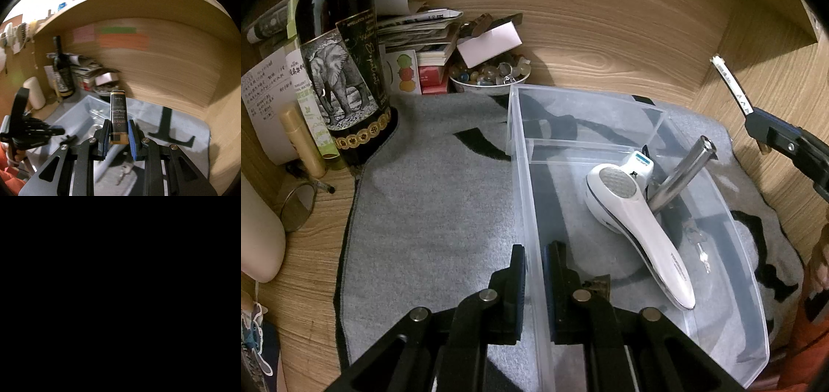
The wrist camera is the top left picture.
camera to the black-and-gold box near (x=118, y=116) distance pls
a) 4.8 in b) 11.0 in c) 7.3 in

a)

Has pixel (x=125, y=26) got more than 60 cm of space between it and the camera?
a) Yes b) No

b)

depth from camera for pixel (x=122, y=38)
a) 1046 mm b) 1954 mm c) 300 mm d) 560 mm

c)

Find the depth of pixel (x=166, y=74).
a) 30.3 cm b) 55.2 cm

a)

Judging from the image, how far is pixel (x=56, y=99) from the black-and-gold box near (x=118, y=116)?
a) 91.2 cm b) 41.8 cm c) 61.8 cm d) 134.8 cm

b)

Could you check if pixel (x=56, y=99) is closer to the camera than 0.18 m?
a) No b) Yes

a)

